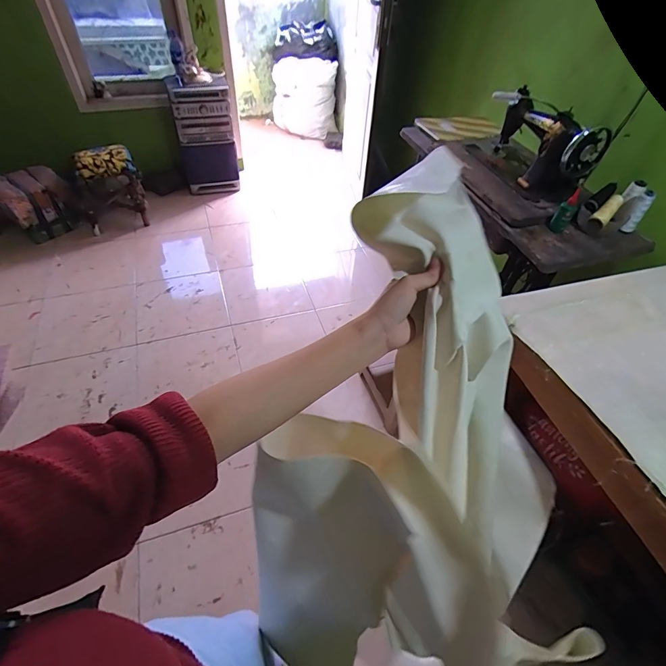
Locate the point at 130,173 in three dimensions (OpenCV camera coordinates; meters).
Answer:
(-1.050, -0.826, 1.971)

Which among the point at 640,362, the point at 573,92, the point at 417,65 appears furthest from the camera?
the point at 417,65

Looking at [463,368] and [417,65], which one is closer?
[463,368]

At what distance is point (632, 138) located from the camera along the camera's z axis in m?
1.06

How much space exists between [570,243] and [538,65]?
26.20 inches

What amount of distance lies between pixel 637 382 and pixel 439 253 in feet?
1.90

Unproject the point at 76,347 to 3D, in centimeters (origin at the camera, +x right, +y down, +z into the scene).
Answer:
(-109.7, 6.2, 163.0)

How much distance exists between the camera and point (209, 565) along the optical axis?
109.8cm

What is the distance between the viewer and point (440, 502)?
0.40 metres

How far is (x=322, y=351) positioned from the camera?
398 mm

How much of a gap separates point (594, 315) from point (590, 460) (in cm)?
32.3

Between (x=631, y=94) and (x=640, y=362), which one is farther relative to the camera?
(x=631, y=94)

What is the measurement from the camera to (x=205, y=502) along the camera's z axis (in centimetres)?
120.1

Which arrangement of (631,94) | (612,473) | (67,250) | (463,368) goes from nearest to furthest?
(463,368), (612,473), (631,94), (67,250)

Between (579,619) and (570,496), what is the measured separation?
36.7 centimetres

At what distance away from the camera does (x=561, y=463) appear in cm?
103.4

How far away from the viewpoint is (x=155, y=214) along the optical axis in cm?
210.9

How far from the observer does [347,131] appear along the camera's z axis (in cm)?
263.7

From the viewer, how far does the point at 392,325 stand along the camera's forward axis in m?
0.41

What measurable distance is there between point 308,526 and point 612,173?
129.1 cm

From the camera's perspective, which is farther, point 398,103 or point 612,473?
point 398,103

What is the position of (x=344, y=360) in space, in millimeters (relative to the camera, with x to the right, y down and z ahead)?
(12, 29, 400)

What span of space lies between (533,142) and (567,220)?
0.45m
